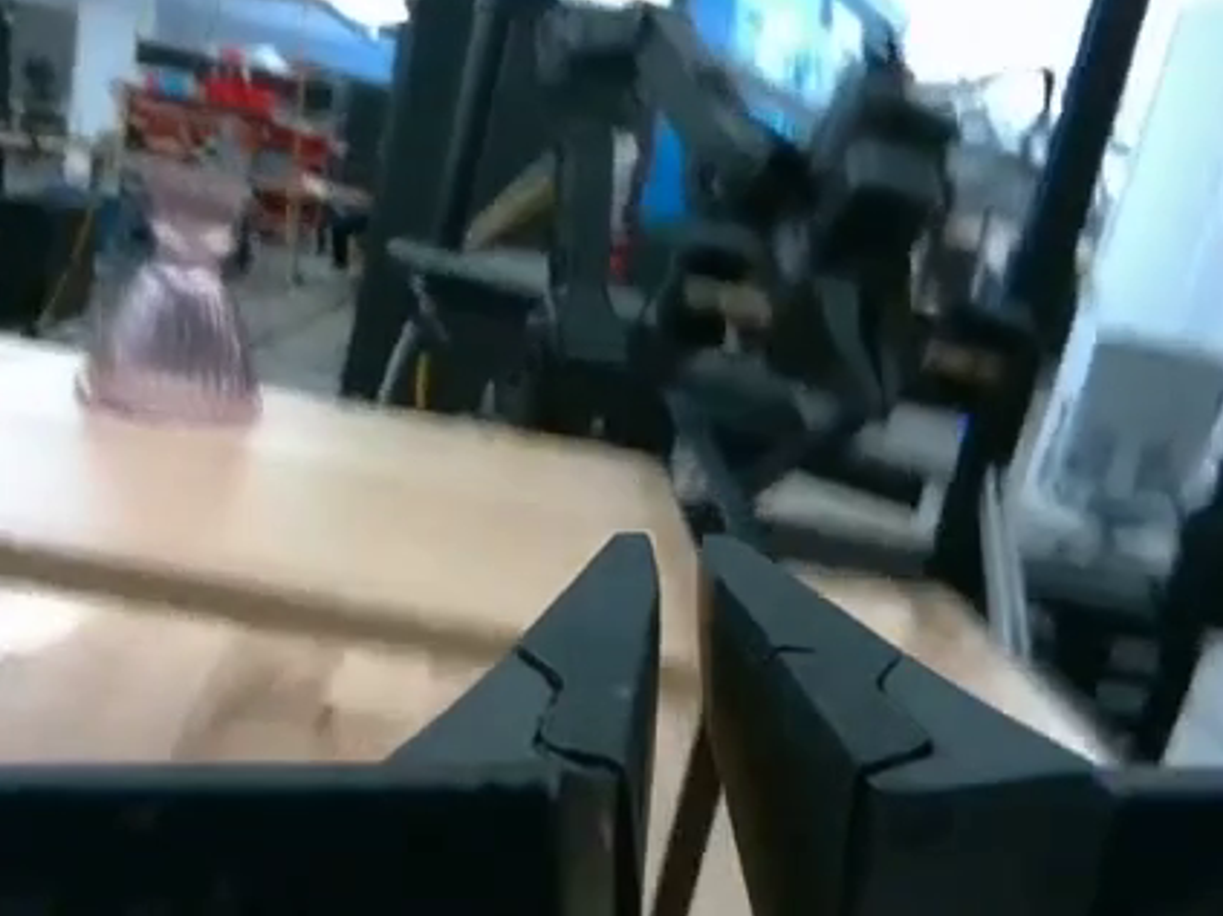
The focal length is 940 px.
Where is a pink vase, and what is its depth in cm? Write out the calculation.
Position in the image: (166, 374)
Endpoints: (165, 420), (207, 169)
Size in the image = √((207 - 165)² + (420 - 169)²) = 254 px
True size ≈ 9.7 cm
Distance from the camera = focal length × true size / size in the image = 940 × 9.7 / 254 = 35.9 cm
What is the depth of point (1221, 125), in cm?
280.3
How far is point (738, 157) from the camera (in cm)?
45.9
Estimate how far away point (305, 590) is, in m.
0.255
